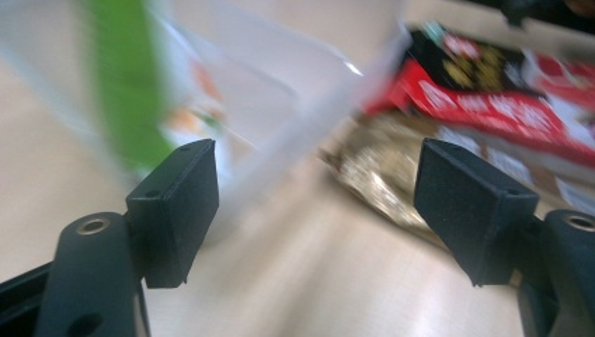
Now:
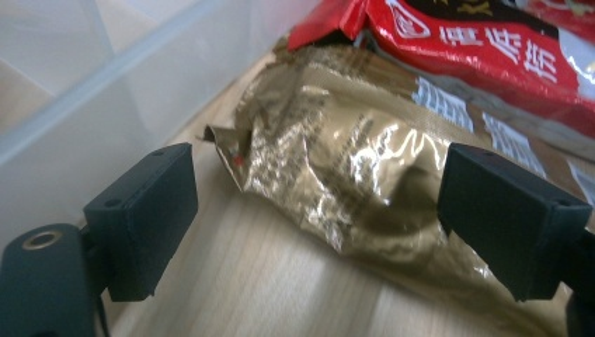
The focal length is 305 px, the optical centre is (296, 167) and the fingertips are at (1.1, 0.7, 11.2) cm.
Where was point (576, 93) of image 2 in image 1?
[565, 137]
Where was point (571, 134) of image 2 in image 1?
[568, 164]
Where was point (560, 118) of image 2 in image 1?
[555, 153]
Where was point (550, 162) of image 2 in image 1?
[541, 178]
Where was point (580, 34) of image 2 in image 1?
[578, 102]
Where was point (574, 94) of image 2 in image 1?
[564, 138]
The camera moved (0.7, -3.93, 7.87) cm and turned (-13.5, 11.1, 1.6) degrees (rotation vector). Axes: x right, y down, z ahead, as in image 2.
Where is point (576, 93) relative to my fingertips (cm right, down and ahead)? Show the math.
In image 1: (565, 137)
Lens distortion: small
Corrected for the turn = (565, 137) rotated by (13.5, -11.1, -1.6) degrees = (483, 64)
Shift in x = 483 - 576 = -93 px
Pixels from centre = 483 - 296 = 187 px
Depth = (focal length × move right - pixels from centre × move ahead) / shift = (305 × 0.7 - 187 × 7.87) / (-93) = (213.5 - 1471.69) / (-93) = -1258.19 / (-93) = 13.5 cm
Right of the camera = (x - centre x) × depth / focal length = (576 - 296) × 13.5 / 305 = 12.4 cm
Down from the camera = (y - centre y) × depth / focal length = (93 - 167) × 13.5 / 305 = -3.3 cm
Offset = (right, down, depth) - fingertips = (12.4, -3.3, 13.5) - (1.1, 0.7, 11.2) = (11.3, -4.0, 2.3) cm
Would closing now pinch that exact spot? no
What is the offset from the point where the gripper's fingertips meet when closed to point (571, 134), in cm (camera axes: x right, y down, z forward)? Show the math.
In image 1: (568, 164)
Lens distortion: small
Corrected for the turn = (568, 164) rotated by (13.5, -11.1, -1.6) degrees = (482, 90)
Shift in x = 482 - 571 = -89 px
Pixels from centre = 482 - 296 = 186 px
Depth = (focal length × move right - pixels from centre × move ahead) / shift = (305 × 0.7 - 186 × 7.87) / (-89) = (213.5 - 1463.82) / (-89) = -1250.32 / (-89) = 14.0 cm
Right of the camera ≈ 12.8 cm
Down from the camera ≈ -1.6 cm
Offset = (right, down, depth) - fingertips = (12.8, -1.6, 14.0) - (1.1, 0.7, 11.2) = (11.7, -2.3, 2.8) cm
Would closing now pinch that exact spot? no
